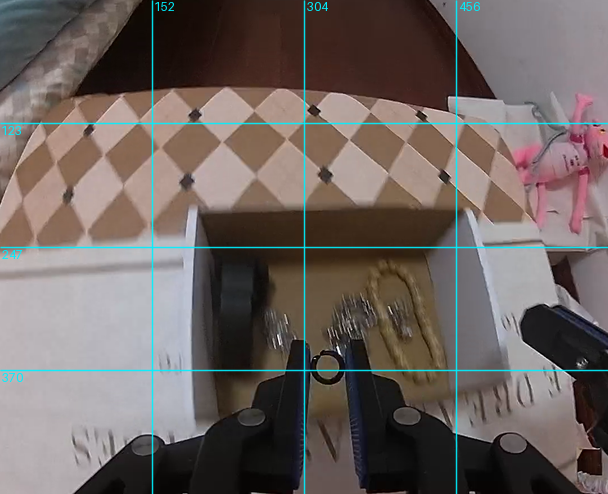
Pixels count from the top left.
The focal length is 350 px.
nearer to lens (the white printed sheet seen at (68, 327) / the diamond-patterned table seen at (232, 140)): white printed sheet
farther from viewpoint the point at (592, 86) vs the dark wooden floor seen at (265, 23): dark wooden floor seen at (265, 23)
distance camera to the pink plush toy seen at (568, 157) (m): 0.607
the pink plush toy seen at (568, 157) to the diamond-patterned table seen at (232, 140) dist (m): 0.741
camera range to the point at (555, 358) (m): 0.109
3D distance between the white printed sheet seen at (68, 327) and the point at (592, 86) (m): 1.077
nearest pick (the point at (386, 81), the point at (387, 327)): point at (387, 327)
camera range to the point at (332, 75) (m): 1.073
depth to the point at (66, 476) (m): 0.168
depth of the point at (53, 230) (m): 0.252
